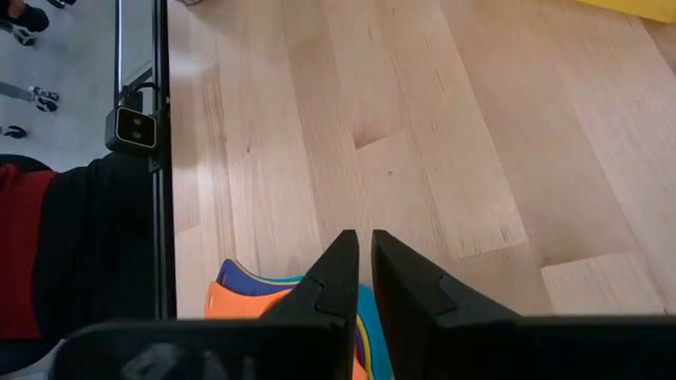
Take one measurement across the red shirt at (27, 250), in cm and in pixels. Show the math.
Physical size ~ 26.7 cm
Endpoints: (27, 173), (27, 338)
Apparent size = 338 - 173 = 165 px
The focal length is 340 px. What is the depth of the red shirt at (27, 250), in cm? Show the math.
Depth = focal length * physical size / apparent size = 340 * 26.7 / 165 = 55.0 cm
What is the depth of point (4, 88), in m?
2.516
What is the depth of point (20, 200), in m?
0.546
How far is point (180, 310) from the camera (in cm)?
33.9
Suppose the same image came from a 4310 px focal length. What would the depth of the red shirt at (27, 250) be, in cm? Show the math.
Depth = focal length * physical size / apparent size = 4310 * 26.7 / 165 = 697.4 cm
